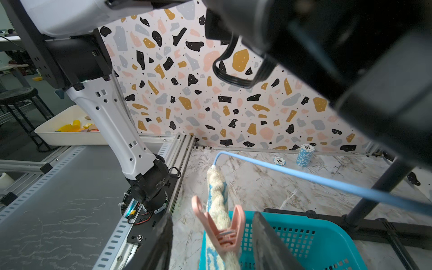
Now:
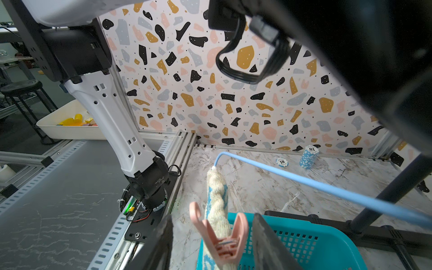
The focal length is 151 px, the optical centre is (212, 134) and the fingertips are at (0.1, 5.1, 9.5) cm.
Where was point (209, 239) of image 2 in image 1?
[210, 229]
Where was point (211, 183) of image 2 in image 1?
[211, 180]
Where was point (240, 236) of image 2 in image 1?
[238, 226]
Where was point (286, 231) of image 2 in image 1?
[285, 226]
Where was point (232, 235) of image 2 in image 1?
[232, 226]
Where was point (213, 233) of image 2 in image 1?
[214, 225]
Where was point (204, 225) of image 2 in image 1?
[206, 216]
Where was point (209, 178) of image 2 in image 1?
[209, 176]
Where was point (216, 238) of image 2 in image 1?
[217, 229]
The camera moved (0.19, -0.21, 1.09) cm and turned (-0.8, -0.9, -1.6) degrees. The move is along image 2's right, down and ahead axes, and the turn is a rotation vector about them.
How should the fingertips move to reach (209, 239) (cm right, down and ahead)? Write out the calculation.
Match in image 1: (210, 229)
Lens distortion: small
With the camera's turn undone = (210, 229) rotated by (0.8, 0.9, 1.6) degrees = (210, 226)
Shift in y = 226 - 239 = -13 px
Pixels from centre = 226 - 134 = 92 px
Depth = (focal length * move down - pixels from centre * move ahead) / shift = (151 * (-0.21) - 92 * 1.09) / (-13) = (-31.71 - 100.28) / (-13) = -131.99 / (-13) = 10.2 cm
Right of the camera ≈ -0.2 cm
Down from the camera ≈ 6.6 cm
Offset = (right, down, depth) - fingertips = (-0.2, 6.6, 10.2) - (0.1, 5.1, 9.5) = (-0.3, 1.5, 0.7) cm
Would closing now pinch that exact spot? maybe
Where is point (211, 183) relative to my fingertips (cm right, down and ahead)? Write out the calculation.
Match in image 1: (211, 180)
Lens distortion: small
With the camera's turn undone = (211, 180) rotated by (0.8, 0.9, 1.6) degrees = (212, 178)
Shift in y = 178 - 183 = -5 px, too small to triangulate
Estimated depth ≈ 15.4 cm
Right of the camera ≈ -0.1 cm
Down from the camera ≈ 4.6 cm
Offset = (right, down, depth) - fingertips = (-0.1, 4.6, 15.4) - (0.1, 5.1, 9.5) = (-0.2, -0.5, 5.9) cm
Would closing now pinch that exact spot? no
